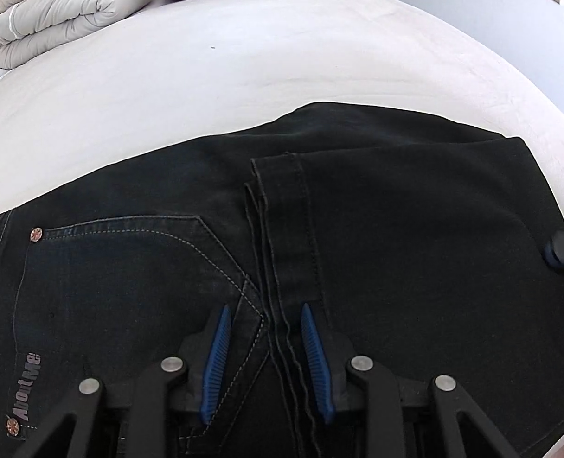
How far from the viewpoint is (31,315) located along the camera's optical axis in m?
0.114

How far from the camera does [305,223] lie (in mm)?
136

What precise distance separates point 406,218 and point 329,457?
0.390ft

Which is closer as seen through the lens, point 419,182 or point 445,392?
point 445,392

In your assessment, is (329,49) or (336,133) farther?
(329,49)

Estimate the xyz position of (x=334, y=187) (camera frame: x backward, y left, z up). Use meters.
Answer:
(-0.149, -0.028, 0.022)

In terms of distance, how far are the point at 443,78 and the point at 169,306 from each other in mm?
397

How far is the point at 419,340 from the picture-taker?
110 millimetres

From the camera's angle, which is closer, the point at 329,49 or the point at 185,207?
the point at 185,207

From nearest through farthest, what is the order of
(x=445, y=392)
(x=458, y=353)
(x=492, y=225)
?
(x=445, y=392) → (x=458, y=353) → (x=492, y=225)

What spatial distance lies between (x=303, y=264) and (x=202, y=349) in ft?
0.196

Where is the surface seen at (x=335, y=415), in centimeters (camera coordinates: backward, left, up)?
(-6.0, -1.4, -4.6)

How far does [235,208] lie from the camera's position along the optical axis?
0.145m

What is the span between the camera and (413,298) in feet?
0.397

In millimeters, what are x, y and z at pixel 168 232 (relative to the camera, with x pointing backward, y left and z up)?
(-137, 57, -1)

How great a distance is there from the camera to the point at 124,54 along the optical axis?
358mm

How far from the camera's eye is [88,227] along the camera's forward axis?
0.145 meters

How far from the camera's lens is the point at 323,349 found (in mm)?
82

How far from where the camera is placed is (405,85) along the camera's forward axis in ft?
0.872

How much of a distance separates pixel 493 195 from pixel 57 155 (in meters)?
0.372

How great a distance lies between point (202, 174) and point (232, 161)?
0.061 feet

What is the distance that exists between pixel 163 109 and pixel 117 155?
0.068m

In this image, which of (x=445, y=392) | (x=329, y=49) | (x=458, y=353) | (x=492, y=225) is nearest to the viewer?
(x=445, y=392)
